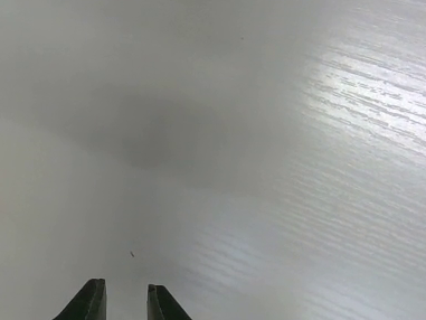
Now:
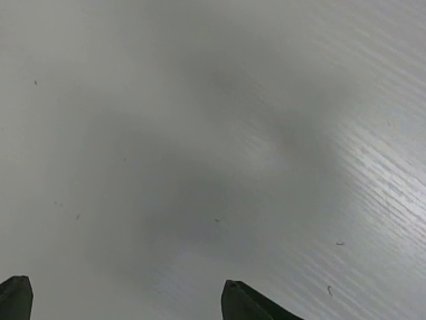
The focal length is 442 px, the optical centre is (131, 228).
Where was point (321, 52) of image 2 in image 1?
out of view
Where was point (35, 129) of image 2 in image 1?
[146, 308]
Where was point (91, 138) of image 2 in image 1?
[232, 309]
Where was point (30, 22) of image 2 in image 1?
[106, 180]
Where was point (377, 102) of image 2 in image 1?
out of view
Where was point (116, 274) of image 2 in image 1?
out of view
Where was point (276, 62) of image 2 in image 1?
out of view
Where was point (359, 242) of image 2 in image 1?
out of view
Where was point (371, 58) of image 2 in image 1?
out of view
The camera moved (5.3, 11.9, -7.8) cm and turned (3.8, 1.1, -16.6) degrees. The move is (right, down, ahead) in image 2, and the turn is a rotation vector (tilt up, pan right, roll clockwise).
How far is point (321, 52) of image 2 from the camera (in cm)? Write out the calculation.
Match in image 1: out of view, so can't triangulate
Depth ≈ 22.4 cm
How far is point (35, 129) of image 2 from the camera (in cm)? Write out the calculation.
Match in image 1: (146, 308)
Lens distortion: small
Without the rotation = (146, 308) rotated by (-3.8, -1.1, 16.6) degrees = (110, 338)
Disparity in y = 338 - 129 = 209 px
Pixels from centre = 338 - 228 = 110 px
Depth = (focal length × move down - pixels from centre × move ahead) / disparity = (442 × 11.9 - 110 × (-7.8)) / 209 = (5259.8 - (-858)) / 209 = 6117.8 / 209 = 29.3 cm
